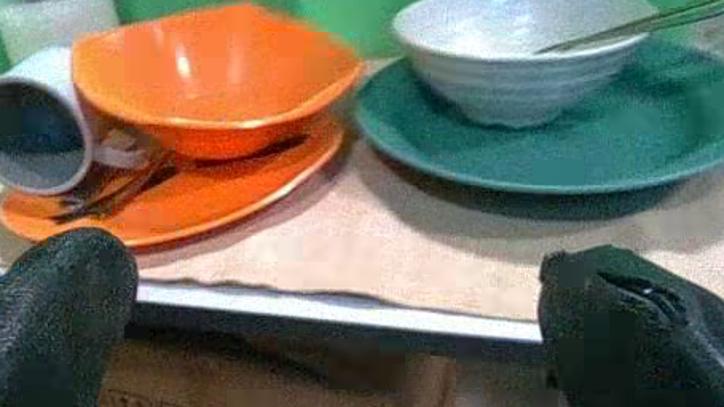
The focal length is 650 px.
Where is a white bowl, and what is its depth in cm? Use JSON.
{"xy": [471, 39], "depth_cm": 45.7}
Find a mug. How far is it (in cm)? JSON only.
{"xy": [34, 134], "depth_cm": 42.1}
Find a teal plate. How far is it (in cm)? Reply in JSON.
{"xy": [683, 110], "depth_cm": 37.1}
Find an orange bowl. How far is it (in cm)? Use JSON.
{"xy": [225, 82], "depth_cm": 48.0}
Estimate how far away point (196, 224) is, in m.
0.35
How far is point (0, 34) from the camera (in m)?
0.55
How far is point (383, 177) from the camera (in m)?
0.38
